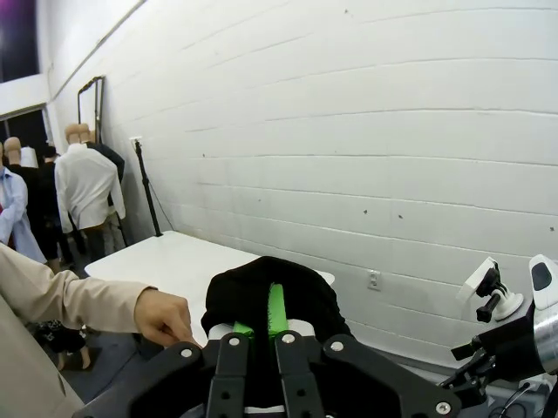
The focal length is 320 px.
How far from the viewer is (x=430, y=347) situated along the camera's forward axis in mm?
1189

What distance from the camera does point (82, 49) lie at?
80.98 inches

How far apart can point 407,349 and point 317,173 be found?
89.3cm

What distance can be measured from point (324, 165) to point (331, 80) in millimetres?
326

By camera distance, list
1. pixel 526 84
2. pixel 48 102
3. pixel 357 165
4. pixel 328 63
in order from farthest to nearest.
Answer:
pixel 48 102 > pixel 357 165 > pixel 328 63 > pixel 526 84

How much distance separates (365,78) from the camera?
97.3 cm

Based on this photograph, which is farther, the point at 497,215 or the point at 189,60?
the point at 189,60

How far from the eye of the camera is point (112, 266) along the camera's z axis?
4.389ft

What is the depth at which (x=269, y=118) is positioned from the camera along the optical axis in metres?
1.279

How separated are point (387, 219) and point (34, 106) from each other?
4.129 meters

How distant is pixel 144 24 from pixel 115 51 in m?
0.443

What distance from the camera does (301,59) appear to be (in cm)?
108.4

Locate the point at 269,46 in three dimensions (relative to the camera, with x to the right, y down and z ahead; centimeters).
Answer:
(-3.7, -65.1, 113.7)

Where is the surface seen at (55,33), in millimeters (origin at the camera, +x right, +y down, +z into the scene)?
(-2380, -1893, 2358)

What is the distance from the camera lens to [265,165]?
1.392 metres

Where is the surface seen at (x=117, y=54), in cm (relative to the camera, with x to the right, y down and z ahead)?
(-111.6, -108.3, 179.7)

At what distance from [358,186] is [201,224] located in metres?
1.059

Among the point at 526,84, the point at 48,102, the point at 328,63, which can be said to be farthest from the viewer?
the point at 48,102

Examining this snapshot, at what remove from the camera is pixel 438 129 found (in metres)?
0.892

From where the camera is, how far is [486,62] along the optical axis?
0.715m

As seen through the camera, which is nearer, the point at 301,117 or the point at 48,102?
the point at 301,117

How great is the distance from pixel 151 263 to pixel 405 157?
1.132 meters

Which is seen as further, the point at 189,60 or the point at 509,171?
the point at 189,60
